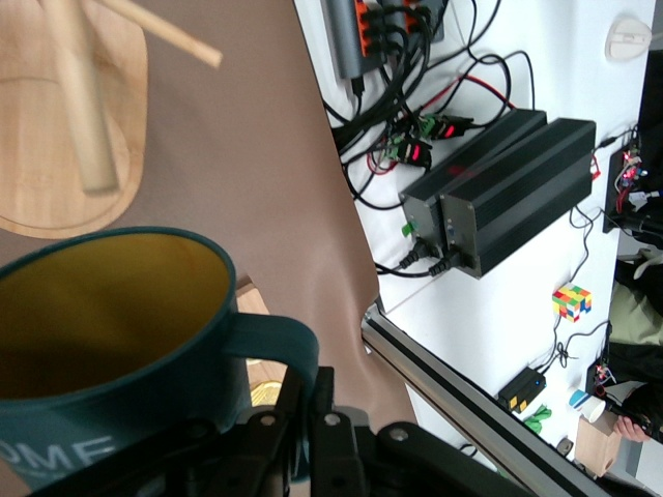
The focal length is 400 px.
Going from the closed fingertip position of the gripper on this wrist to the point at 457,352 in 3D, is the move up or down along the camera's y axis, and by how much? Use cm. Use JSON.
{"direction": "down", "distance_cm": 13.3}

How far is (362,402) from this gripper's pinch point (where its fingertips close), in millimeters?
518

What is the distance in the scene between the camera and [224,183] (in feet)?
1.362

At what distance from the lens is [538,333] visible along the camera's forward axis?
3.089 ft

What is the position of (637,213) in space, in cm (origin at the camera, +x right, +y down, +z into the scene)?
(67.4, -8.7, 88.6)

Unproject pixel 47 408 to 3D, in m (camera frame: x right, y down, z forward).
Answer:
(-0.066, 0.036, 0.092)

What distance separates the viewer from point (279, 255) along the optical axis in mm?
475

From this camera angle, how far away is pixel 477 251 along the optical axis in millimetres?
502

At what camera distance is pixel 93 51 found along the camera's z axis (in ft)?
1.022

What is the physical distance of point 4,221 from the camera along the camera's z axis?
321mm

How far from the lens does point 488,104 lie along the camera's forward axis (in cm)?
58.9

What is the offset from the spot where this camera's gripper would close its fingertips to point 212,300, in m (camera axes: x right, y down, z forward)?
(-0.038, -0.043, -0.007)

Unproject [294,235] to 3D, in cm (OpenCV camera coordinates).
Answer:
(-4.7, -2.1, 47.7)

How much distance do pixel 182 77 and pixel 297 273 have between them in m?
0.247

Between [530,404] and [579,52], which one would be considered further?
[530,404]

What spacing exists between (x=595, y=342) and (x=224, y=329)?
4.316 feet

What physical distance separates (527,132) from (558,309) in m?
0.529

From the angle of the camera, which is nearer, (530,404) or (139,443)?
(139,443)

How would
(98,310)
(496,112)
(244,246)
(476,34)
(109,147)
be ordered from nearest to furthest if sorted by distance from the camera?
1. (98,310)
2. (109,147)
3. (244,246)
4. (476,34)
5. (496,112)

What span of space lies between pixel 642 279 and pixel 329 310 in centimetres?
149.1

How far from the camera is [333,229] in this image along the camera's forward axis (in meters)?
0.501

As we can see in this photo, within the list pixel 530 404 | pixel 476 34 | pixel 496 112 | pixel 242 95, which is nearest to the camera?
pixel 242 95

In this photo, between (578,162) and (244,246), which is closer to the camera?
(244,246)

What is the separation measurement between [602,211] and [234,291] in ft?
3.279

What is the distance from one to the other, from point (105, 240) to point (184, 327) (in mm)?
47

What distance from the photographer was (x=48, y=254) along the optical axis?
142mm

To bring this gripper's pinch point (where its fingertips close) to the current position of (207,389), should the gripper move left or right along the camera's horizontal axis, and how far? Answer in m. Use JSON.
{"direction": "left", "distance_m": 0.027}
